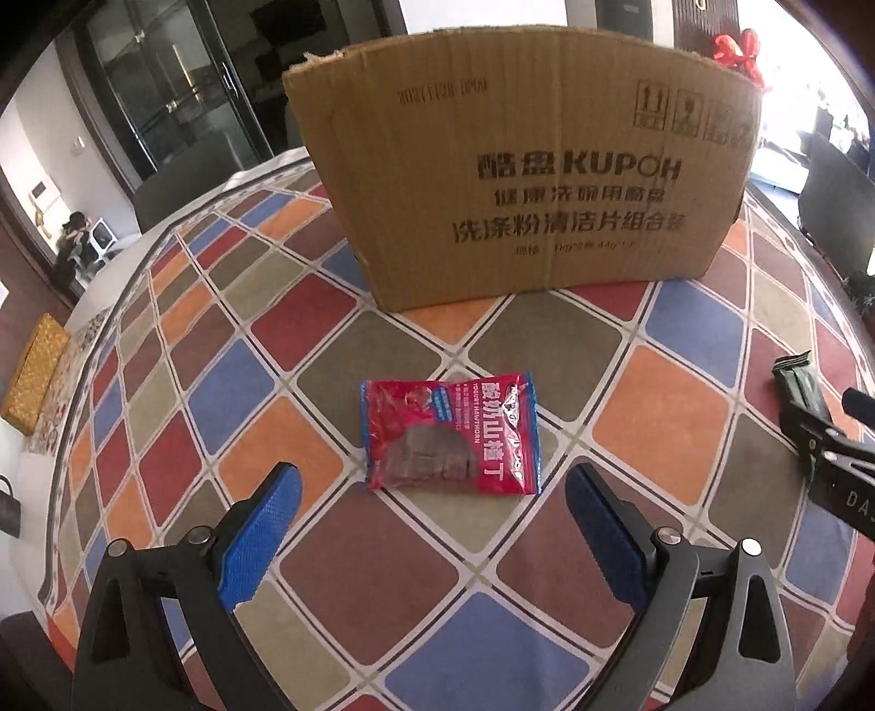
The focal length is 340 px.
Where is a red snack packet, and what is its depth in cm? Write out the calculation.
Pixel: (451, 435)
Edge pixels: (364, 441), (537, 433)
Apparent size = √((537 - 364)² + (441 - 433)²) = 173 px
True size ≈ 7.9 cm
Depth = focal length · true size / apparent size = 340 · 7.9 / 173 = 15.5 cm
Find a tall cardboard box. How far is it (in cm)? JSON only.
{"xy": [525, 164], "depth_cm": 11.8}
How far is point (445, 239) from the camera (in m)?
0.15
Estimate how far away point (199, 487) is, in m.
0.17
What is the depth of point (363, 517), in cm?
14.4
